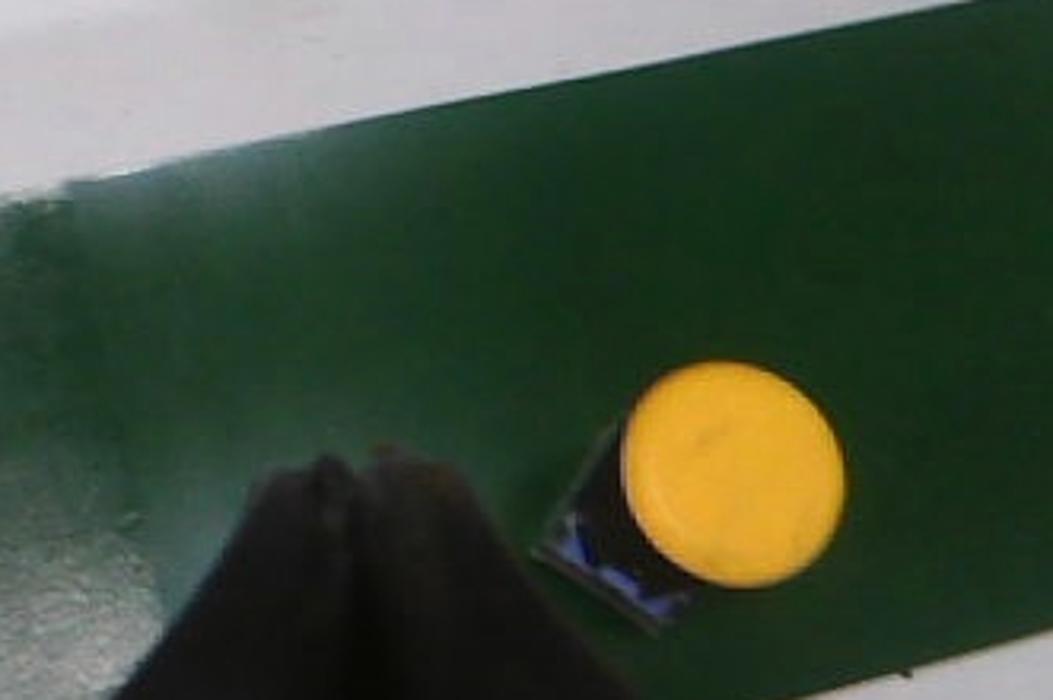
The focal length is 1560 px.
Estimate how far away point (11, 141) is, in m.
0.417
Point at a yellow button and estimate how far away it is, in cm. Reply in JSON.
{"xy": [730, 459], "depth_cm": 28.3}
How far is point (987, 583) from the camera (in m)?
0.335
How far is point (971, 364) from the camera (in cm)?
35.1
